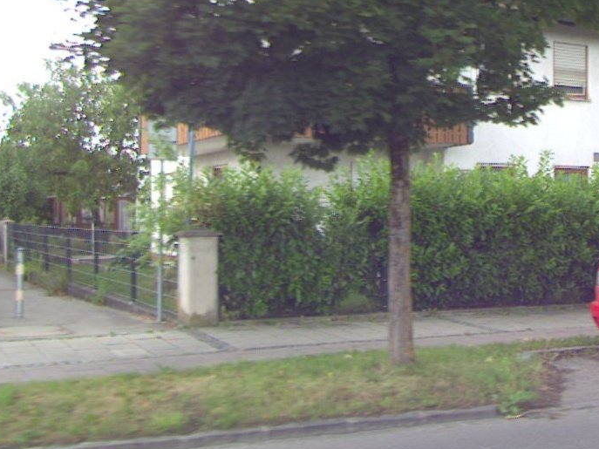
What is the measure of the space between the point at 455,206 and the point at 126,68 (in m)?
6.77

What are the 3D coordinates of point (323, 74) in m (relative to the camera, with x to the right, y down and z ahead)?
(0.20, -1.15, 6.81)

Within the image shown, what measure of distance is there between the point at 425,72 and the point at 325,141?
112 cm

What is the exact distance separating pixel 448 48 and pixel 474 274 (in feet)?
21.3

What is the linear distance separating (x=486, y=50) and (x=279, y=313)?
492 centimetres

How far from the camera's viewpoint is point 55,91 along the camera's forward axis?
32738 mm

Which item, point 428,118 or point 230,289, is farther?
point 230,289

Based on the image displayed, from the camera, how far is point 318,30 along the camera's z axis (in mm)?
6420

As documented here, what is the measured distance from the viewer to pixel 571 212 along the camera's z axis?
45.0 ft

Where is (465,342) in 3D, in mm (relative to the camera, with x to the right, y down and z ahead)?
(1753, 1190, 9054)

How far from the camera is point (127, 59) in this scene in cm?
715

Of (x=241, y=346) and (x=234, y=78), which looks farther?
(x=241, y=346)

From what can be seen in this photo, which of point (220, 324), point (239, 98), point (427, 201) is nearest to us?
point (239, 98)

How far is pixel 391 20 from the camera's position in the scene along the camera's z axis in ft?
21.8

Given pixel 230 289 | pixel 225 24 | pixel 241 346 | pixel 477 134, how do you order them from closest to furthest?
pixel 225 24, pixel 241 346, pixel 230 289, pixel 477 134

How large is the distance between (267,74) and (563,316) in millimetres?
6688

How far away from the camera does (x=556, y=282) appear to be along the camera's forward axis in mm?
14235

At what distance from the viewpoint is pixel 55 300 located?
14053 mm

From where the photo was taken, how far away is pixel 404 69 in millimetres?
6883

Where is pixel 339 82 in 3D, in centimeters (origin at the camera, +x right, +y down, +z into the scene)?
(32, -108, 672)

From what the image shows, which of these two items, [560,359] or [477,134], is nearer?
[560,359]

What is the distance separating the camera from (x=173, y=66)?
682 centimetres

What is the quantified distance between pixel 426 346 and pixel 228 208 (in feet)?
12.2
